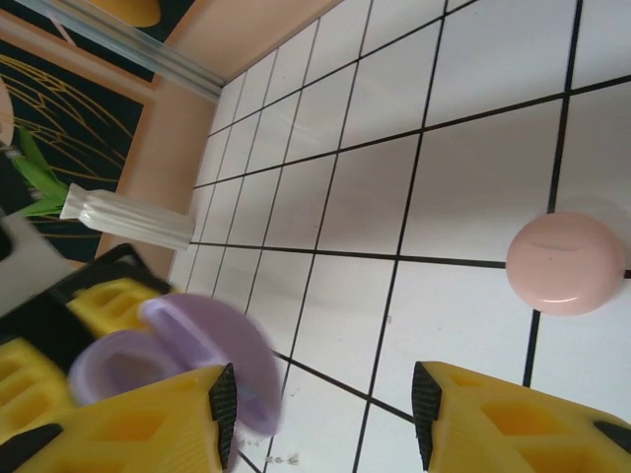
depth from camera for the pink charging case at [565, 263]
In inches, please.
6.9 inches
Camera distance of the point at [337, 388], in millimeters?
294 millimeters
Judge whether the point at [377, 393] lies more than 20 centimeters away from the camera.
yep
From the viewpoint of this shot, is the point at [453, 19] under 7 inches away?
nope
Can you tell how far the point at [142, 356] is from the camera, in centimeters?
9.9 centimeters
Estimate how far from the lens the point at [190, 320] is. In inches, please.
3.8 inches
